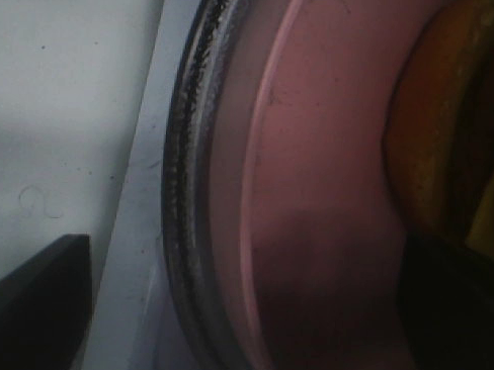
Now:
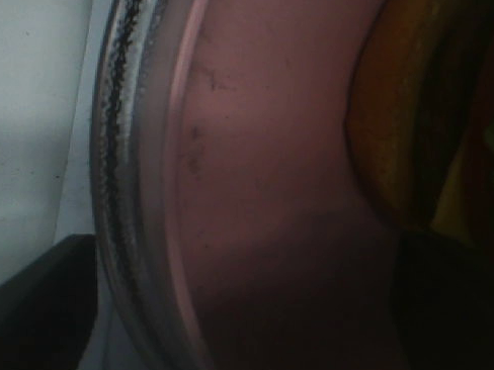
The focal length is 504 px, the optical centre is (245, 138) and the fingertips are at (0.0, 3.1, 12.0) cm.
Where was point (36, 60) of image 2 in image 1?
[102, 67]
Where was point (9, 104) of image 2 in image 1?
[76, 108]
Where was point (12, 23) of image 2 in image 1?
[83, 33]
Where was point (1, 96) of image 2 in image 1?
[69, 100]
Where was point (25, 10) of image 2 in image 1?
[95, 21]
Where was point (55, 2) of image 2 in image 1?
[122, 14]
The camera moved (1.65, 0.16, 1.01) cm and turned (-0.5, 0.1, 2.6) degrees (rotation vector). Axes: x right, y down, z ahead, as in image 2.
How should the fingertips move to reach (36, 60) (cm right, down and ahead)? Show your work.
Same point in image 1: (102, 67)
Lens distortion: small
With the camera's turn undone = (102, 67) rotated by (0.5, -0.1, -2.6) degrees = (98, 69)
Disparity in x = 98 - 36 = 62 px
Pixels from centre = 98 - 245 = -147 px
Depth = (focal length * move right - pixels from centre * move ahead) / disparity = (504 * 1.65 - (-147) * 1.01) / 62 = (831.6 - (-148.47)) / 62 = 980.07 / 62 = 15.8 cm
Right of the camera = (x - centre x) * depth / focal length = (36 - 245) * 15.8 / 504 = -6.6 cm
Down from the camera = (y - centre y) * depth / focal length = (60 - 138) * 15.8 / 504 = -2.4 cm
From the fingertips = (right, down, depth) - fingertips = (-6.6, -2.4, 15.8) - (0.0, 3.1, 12.0) = (-6.6, -5.5, 3.8) cm
If I closed now, would that point be between the fingertips? no
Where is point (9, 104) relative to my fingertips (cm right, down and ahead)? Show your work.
Same point in image 1: (76, 108)
Lens distortion: small
With the camera's turn undone = (76, 108) rotated by (0.5, -0.1, -2.6) degrees = (74, 111)
Disparity in x = 74 - 9 = 65 px
Pixels from centre = 74 - 245 = -171 px
Depth = (focal length * move right - pixels from centre * move ahead) / disparity = (504 * 1.65 - (-171) * 1.01) / 65 = (831.6 - (-172.71)) / 65 = 1004.31 / 65 = 15.5 cm
Right of the camera = (x - centre x) * depth / focal length = (9 - 245) * 15.5 / 504 = -7.3 cm
Down from the camera = (y - centre y) * depth / focal length = (104 - 138) * 15.5 / 504 = -1.0 cm
From the fingertips = (right, down, depth) - fingertips = (-7.3, -1.0, 15.5) - (0.0, 3.1, 12.0) = (-7.3, -4.1, 3.5) cm
If I closed now, would that point be between the fingertips? no
